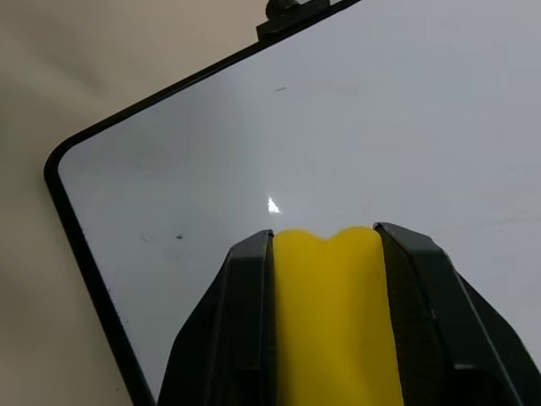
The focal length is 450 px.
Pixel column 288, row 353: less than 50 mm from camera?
Nope

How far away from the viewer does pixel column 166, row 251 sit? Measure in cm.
13.0 cm

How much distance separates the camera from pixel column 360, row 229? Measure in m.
0.102 m

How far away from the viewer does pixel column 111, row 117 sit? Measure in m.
0.163 m

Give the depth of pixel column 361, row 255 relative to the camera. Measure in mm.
96 mm

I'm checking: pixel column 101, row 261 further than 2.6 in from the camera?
Yep

